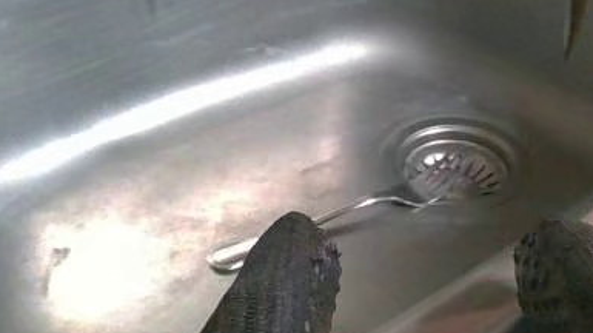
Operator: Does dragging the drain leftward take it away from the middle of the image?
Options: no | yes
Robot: no
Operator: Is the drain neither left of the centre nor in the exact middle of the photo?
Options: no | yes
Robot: yes
